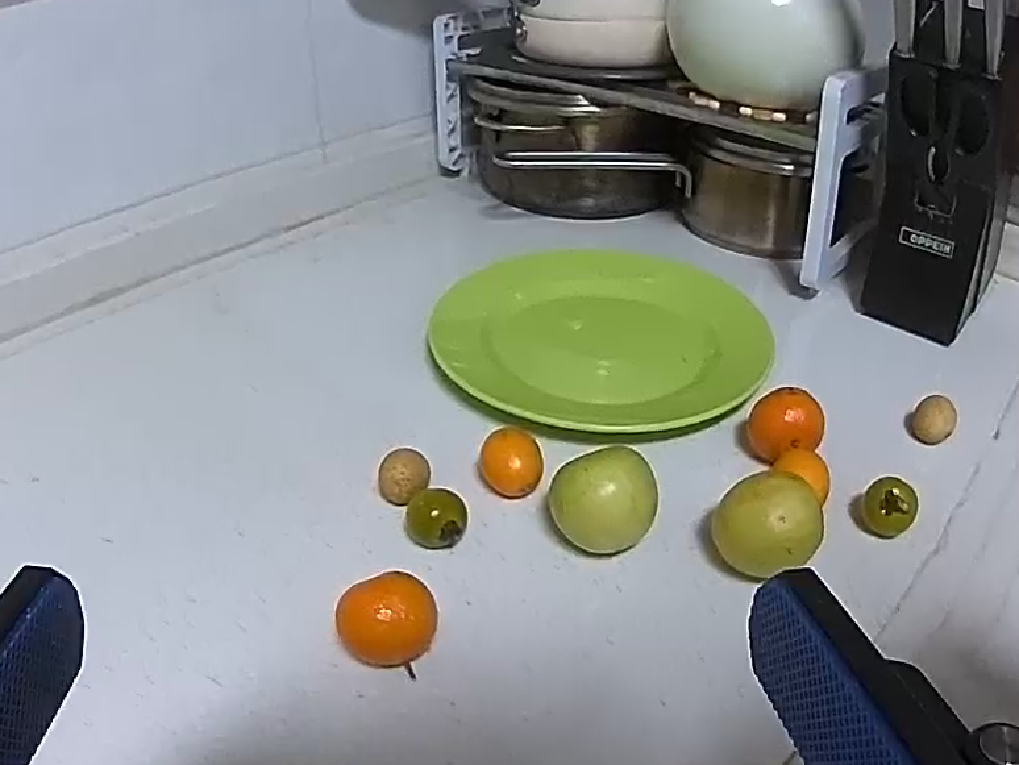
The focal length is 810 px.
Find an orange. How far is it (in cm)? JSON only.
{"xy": [385, 616], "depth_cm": 30.0}
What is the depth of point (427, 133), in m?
0.79
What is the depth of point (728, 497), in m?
0.34
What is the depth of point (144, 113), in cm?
60.3
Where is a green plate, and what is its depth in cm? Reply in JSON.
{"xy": [611, 344], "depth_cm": 51.2}
